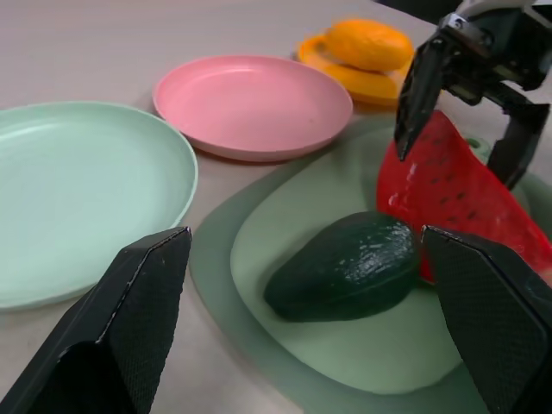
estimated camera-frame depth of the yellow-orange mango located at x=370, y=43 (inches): 16.0
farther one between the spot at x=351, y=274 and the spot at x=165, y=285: spot at x=351, y=274
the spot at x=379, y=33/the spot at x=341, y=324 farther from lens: spot at x=379, y=33
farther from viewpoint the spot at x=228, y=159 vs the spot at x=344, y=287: spot at x=228, y=159
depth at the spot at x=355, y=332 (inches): 7.3
